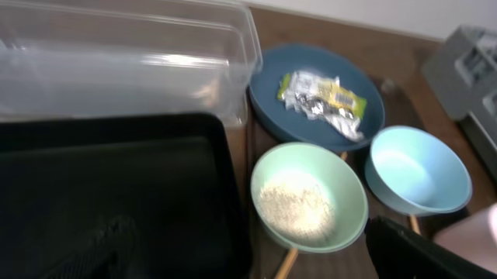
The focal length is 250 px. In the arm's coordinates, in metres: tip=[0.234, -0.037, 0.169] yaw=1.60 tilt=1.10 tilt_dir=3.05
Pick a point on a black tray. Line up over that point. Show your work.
Black tray: at (140, 169)
Spot straight below the gripper: below the picture
Offset right in the picture: about -0.085 m
Offset up in the picture: about 0.111 m
Picture right, in the arm's axes = (cos(yaw), sin(yaw)) = (cos(1.60), sin(1.60)) = (-0.029, 1.000)
Picture up, in the arm's axes = (-sin(yaw), cos(yaw)) = (-1.000, -0.029)
Move = offset right * picture right + offset up * picture up = -0.085 * (-0.029, 1.000) + 0.111 * (-1.000, -0.029) = (-0.109, -0.088) m
Target = tip + move = (0.234, -0.037) + (-0.109, -0.088) = (0.125, -0.125) m
Length of the move = sqrt((-0.109)^2 + (-0.088)^2) = 0.140 m
Lined up before the move (within 0.02 m)? 0.140 >= 0.02, so no
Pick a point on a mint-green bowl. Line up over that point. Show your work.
Mint-green bowl: at (300, 157)
Spot straight below the gripper: below the picture
Offset right in the picture: about 0.094 m
Offset up in the picture: about 0.130 m
Picture right, in the arm's axes = (cos(yaw), sin(yaw)) = (cos(1.60), sin(1.60)) = (-0.029, 1.000)
Picture up, in the arm's axes = (-sin(yaw), cos(yaw)) = (-1.000, -0.029)
Move = offset right * picture right + offset up * picture up = 0.094 * (-0.029, 1.000) + 0.130 * (-1.000, -0.029) = (-0.133, 0.090) m
Target = tip + move = (0.234, -0.037) + (-0.133, 0.090) = (0.101, 0.053) m
Length of the move = sqrt((-0.133)^2 + 0.090^2) = 0.161 m
Lined up before the move (within 0.02 m)? 0.161 >= 0.02, so no
